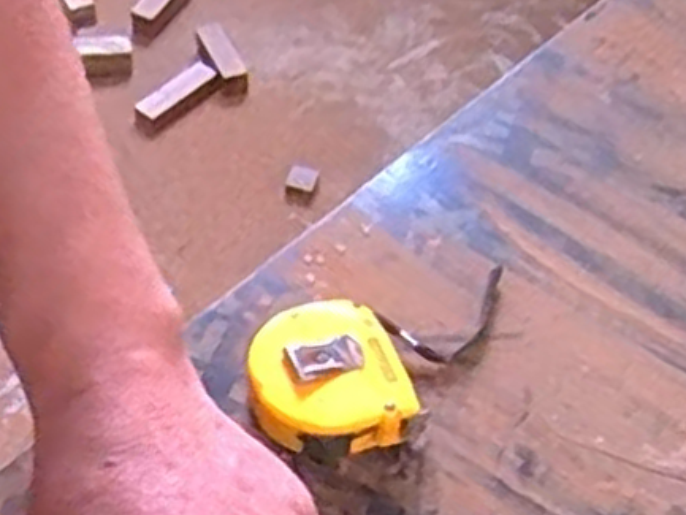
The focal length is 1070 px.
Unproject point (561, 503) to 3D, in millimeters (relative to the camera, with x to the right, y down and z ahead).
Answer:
(95, 107, 457)

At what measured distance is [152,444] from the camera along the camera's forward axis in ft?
1.081

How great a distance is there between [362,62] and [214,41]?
228 mm

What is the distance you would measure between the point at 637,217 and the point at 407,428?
0.607ft

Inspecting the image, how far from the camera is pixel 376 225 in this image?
0.554 m

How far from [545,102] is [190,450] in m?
0.357

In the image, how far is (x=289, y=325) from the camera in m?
0.471

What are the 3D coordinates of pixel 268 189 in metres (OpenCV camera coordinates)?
(-0.107, -0.095, 1.557)

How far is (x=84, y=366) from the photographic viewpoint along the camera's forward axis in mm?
333

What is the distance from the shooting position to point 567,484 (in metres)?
0.463

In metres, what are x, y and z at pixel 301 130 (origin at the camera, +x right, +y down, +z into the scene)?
(-0.061, -0.183, 1.611)

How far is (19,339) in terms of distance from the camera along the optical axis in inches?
13.22

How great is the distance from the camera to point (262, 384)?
1.494ft

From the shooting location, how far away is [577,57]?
2.105 ft

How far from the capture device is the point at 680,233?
0.560 meters

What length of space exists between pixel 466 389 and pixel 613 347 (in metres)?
0.078
